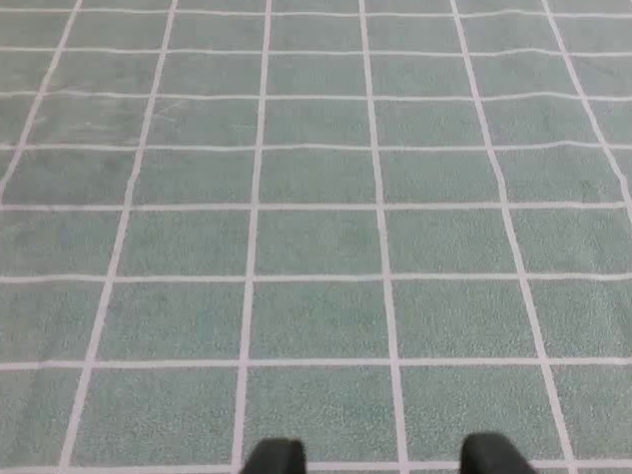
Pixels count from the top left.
Pixel (x=424, y=57) is it farther from camera than pixel (x=426, y=270)? Answer yes or no.
Answer: yes
Pixel (x=219, y=4) is it farther from camera than pixel (x=117, y=336)? Answer yes or no.
Answer: yes
Pixel (x=620, y=108) is it farther from camera than pixel (x=589, y=450)? Answer yes or no.
Answer: yes
